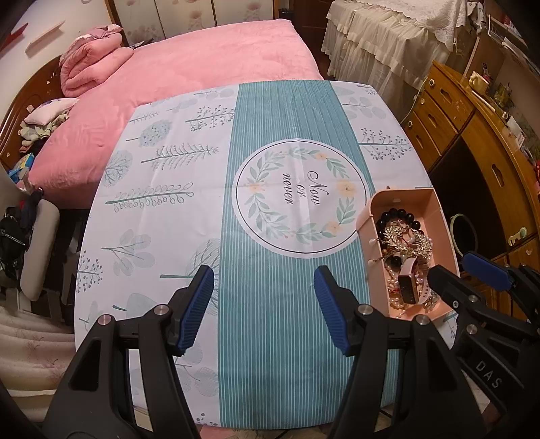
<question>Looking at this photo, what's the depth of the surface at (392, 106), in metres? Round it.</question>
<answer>0.92 m or so.</answer>
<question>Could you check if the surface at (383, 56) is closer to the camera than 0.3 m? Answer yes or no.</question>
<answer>No</answer>
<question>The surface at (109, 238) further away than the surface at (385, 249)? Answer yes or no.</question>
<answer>Yes</answer>
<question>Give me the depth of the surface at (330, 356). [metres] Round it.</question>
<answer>About 0.19 m from the camera.</answer>
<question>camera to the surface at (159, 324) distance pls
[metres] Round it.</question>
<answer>0.07 m from the camera.</answer>
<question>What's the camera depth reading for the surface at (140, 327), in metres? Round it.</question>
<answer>Its depth is about 0.06 m.</answer>
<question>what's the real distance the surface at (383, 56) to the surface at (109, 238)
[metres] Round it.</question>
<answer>Approximately 1.41 m.</answer>
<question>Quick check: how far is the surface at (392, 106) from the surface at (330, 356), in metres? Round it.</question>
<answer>Roughly 1.25 m in a straight line.</answer>
